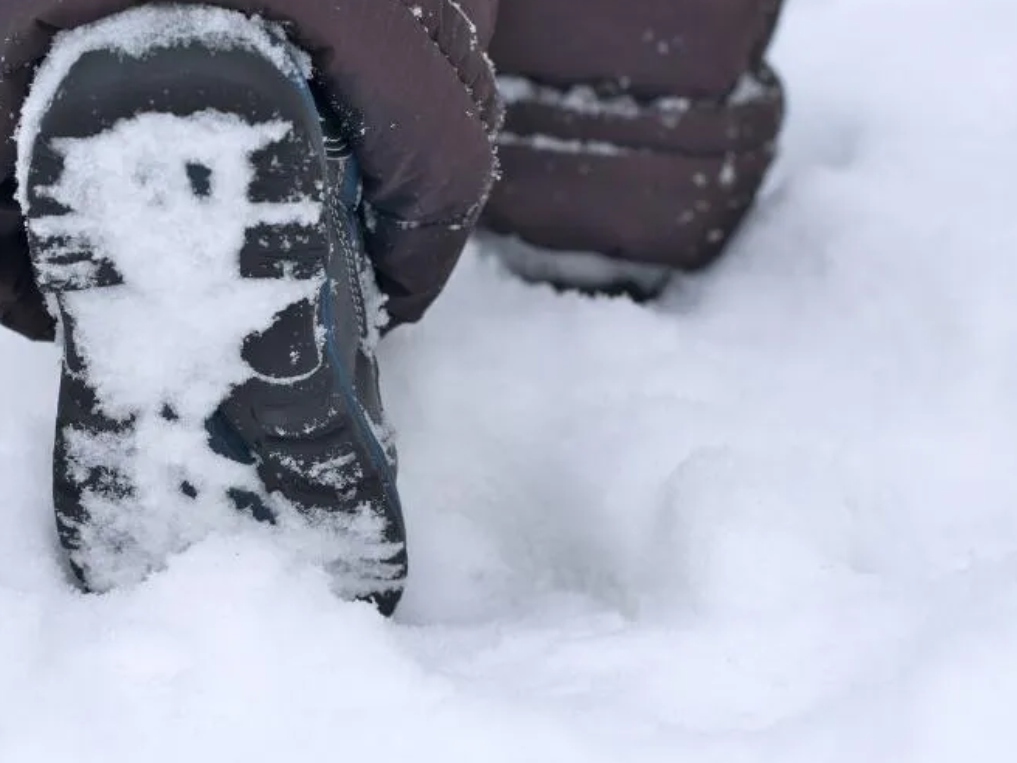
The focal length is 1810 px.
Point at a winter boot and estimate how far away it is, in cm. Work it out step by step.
Location: (205, 300)
Endpoints: (144, 11), (344, 593)
Span in pixels = sqrt((344 - 144)^2 + (593 - 11)^2) = 615 px
True span: about 16.0 cm
Distance = focal length * true span / span in pixels = 1810 * 16.0 / 615 = 47.1 cm
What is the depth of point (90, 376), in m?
0.483
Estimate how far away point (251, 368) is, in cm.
47.6
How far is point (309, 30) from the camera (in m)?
0.452
